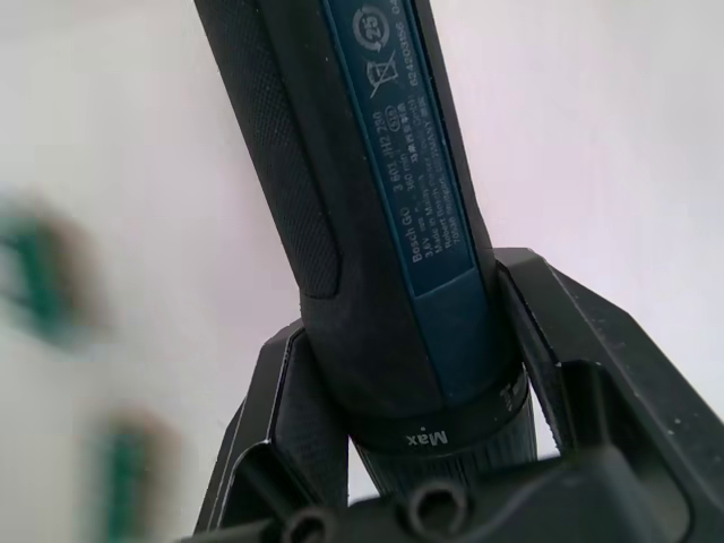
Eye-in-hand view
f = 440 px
| the surface at <335, 413> camera range | 0.077m |
| real distance the surface at <483, 403> to the surface at <309, 190> | 0.045m |
| the surface at <309, 190> distance from viewpoint | 0.062m |
| depth reading for the surface at <273, 406> | 0.066m |
| the surface at <483, 403> camera range | 0.074m |
